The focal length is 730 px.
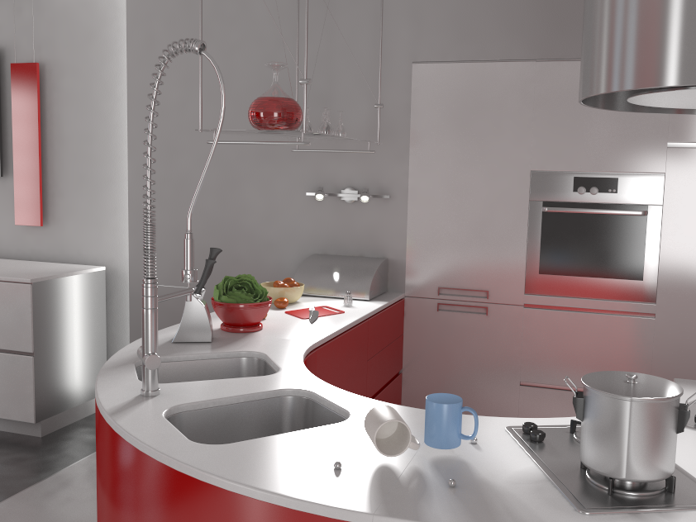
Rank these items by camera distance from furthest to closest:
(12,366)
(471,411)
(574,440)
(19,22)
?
(19,22) > (12,366) > (574,440) > (471,411)

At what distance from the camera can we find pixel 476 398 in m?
3.67

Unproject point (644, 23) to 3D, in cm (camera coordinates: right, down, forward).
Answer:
(55, -44, 135)

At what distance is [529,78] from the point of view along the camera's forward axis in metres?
3.42

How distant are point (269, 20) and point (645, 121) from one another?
76.6 inches

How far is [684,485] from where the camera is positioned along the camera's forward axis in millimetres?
1422

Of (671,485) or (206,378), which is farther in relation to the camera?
(206,378)

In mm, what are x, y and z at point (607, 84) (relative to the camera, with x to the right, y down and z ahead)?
(516, -350, 1436)

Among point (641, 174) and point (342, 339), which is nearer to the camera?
point (342, 339)

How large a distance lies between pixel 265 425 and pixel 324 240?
192 centimetres

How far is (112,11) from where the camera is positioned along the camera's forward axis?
4379 mm

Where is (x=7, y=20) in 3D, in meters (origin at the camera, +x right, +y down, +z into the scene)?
(-2.12, -1.50, 4.64)

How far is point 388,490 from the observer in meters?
1.40

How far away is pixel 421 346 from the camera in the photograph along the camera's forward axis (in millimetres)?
3735

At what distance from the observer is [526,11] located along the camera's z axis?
340 centimetres

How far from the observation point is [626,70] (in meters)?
1.39

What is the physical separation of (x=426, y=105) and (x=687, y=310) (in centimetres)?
156

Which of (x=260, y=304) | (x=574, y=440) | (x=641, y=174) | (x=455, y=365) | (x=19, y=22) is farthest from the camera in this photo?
(x=19, y=22)

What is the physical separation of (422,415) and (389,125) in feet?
6.98

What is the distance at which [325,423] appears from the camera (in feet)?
6.41

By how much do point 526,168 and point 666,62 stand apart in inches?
85.6

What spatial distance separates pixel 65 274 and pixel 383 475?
3.20 meters

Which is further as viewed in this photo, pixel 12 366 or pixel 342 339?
pixel 12 366
